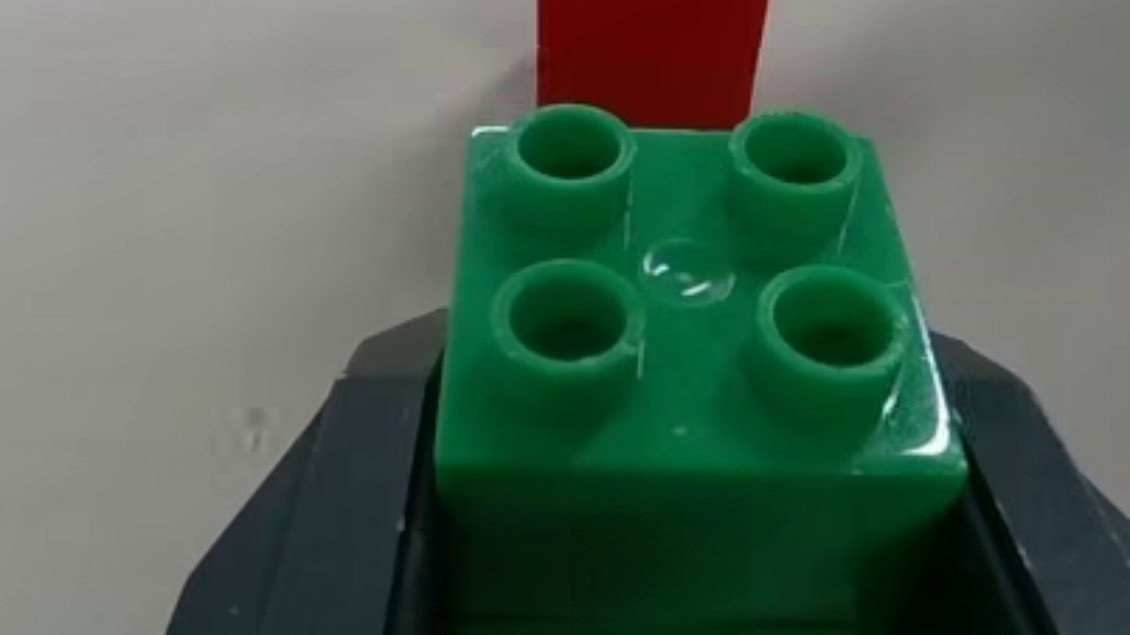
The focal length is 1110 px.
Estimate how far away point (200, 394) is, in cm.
13.7
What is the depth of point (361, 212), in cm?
15.9
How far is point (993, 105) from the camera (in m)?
0.175
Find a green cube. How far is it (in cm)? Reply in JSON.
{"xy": [698, 439], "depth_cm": 6.8}
